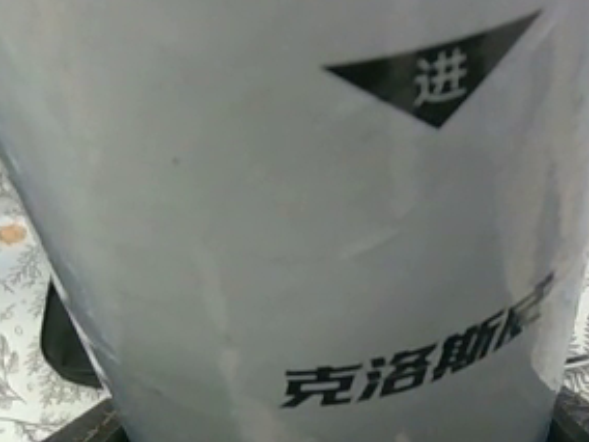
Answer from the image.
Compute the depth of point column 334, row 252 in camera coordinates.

About 64 mm from the camera.

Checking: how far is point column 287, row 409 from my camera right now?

Approximately 78 mm.

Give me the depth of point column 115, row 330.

Estimated at 80 mm.

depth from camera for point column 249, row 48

Around 53 mm.

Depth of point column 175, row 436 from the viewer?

I'd say 89 mm.

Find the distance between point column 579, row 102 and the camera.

Depth: 64 mm.

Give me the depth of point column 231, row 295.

Roughly 68 mm.

